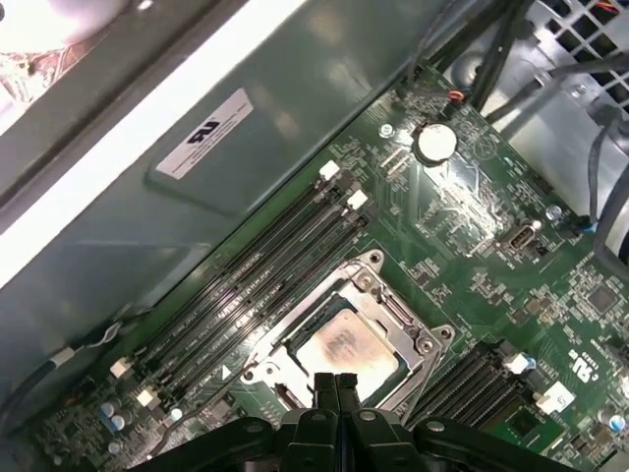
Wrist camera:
If you measured from the camera, would the cpu at (343, 345) or the spot at pixel (60, 157) be closer? Answer in a sentence.
The spot at pixel (60, 157) is the nearer one.
what is distance of the cover at (394, 320) to the camera
[centimetres] Roughly is fine. Tell me briefly.
21 cm, roughly.
Please tell me whether the spot at pixel (90, 378) or the spot at pixel (240, 76) is farther from the camera. Answer in a sentence.
It would be the spot at pixel (90, 378).
